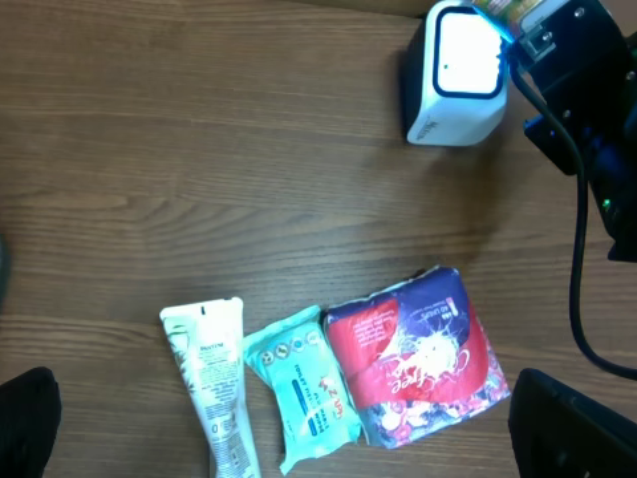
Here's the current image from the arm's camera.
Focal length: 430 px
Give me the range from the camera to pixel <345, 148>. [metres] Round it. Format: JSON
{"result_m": 0.47}

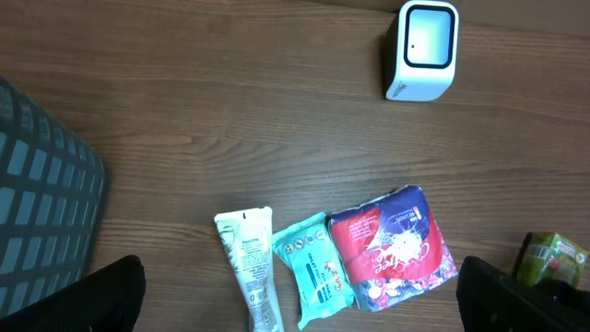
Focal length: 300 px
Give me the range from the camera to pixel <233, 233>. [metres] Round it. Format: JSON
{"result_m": 0.37}

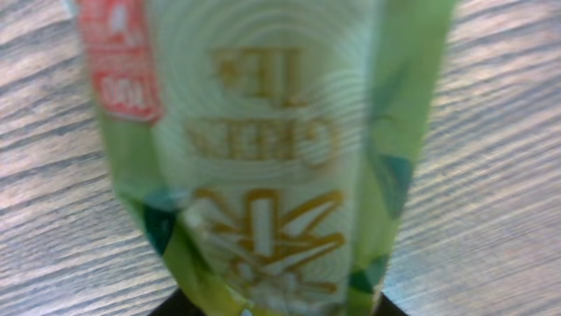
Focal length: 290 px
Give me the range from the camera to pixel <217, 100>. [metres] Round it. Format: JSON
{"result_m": 0.08}

